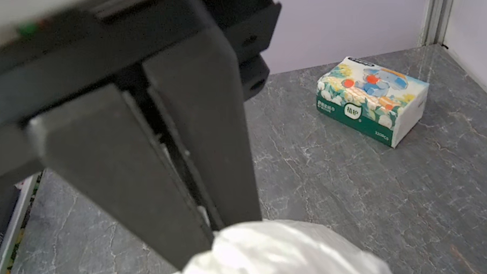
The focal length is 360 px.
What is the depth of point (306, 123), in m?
0.574
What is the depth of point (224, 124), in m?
0.089
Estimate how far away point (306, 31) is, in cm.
66.3
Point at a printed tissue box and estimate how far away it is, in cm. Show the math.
Location: (374, 101)
Opposite edges: (358, 130), (381, 66)
Size in pixels = √((381 − 358)² + (130 − 66)²) = 68 px
Physical size ≈ 9.7 cm
Depth = focal length × physical size / size in pixels = 360 × 9.7 / 68 = 51.4 cm
